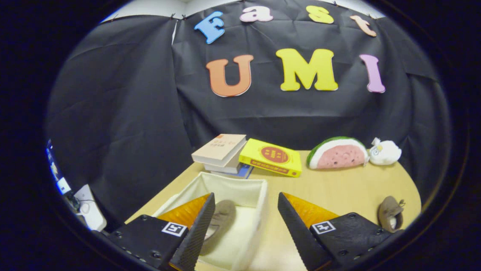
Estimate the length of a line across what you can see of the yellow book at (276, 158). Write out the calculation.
Physical size: about 26.5 cm
Opposite edges: (242, 149), (301, 166)
Apparent size = sqrt((301 - 242)^2 + (166 - 149)^2) = 61 px
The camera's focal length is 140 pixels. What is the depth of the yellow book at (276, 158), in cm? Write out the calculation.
Depth = focal length * physical size / apparent size = 140 * 26.5 / 61 = 60.8 cm
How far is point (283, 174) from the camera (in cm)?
55.2
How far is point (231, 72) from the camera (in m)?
0.805
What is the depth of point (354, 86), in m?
0.608
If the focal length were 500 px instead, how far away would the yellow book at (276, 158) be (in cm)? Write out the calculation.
Depth = focal length * physical size / apparent size = 500 * 26.5 / 61 = 217.2 cm
